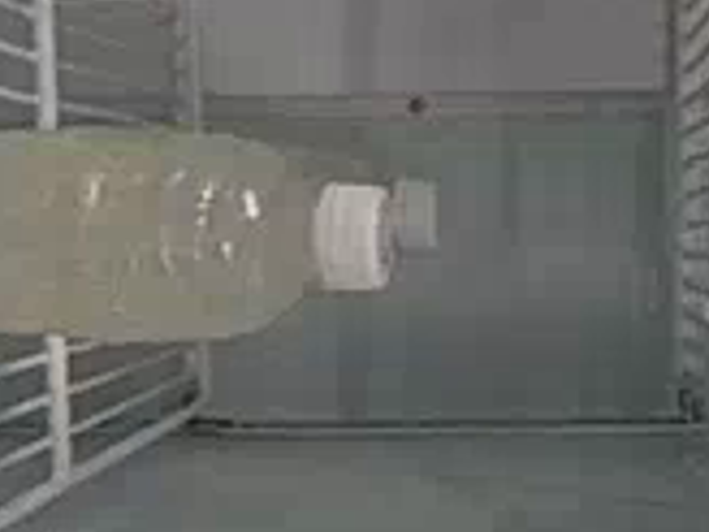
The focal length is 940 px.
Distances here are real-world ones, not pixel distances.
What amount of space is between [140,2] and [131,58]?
32 millimetres

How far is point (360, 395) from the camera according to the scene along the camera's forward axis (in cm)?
57.5

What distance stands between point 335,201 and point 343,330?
0.311m

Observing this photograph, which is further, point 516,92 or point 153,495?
point 516,92

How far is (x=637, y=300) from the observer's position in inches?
21.21

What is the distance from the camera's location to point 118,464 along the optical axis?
0.484 meters

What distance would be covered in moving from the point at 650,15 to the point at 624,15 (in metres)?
0.015

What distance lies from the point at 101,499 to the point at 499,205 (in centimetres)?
26.7

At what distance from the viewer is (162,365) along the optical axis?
0.576 metres

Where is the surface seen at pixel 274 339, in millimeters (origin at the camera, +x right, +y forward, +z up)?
(-45, 584, -44)

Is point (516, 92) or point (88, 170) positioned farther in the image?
point (516, 92)

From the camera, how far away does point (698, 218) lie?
504 millimetres

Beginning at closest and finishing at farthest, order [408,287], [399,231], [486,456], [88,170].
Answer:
1. [88,170]
2. [399,231]
3. [486,456]
4. [408,287]

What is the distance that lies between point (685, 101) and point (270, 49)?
23.7 cm

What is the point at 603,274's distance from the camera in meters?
0.543

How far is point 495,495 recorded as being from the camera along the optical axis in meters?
0.401

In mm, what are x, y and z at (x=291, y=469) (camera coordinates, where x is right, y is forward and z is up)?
(-28, 463, -97)

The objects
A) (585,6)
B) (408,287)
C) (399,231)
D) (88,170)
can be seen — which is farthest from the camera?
(408,287)

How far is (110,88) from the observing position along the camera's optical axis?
22.29 inches

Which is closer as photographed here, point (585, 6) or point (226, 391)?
point (585, 6)

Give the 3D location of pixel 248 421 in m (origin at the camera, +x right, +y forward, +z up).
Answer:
(-0.057, 0.549, -0.088)

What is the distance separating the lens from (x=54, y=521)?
15.90 inches

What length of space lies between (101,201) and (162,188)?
1.6cm
